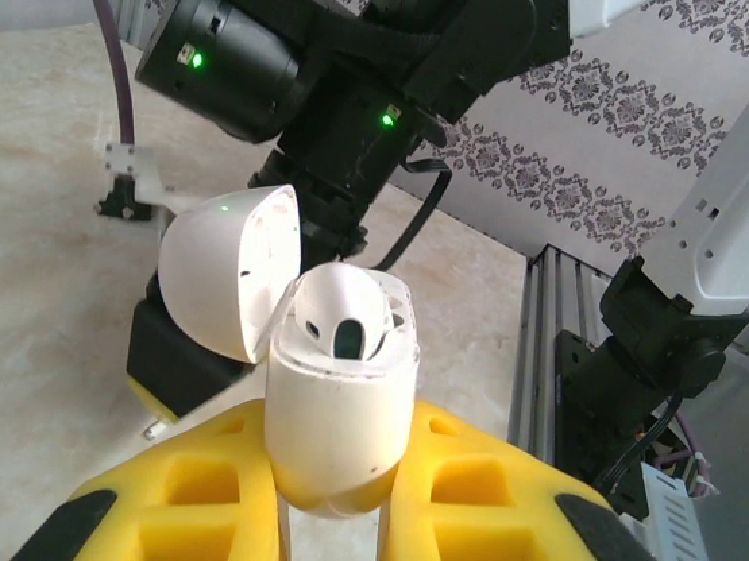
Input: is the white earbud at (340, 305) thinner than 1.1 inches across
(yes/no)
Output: yes
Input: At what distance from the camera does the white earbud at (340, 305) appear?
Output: 2.7 inches
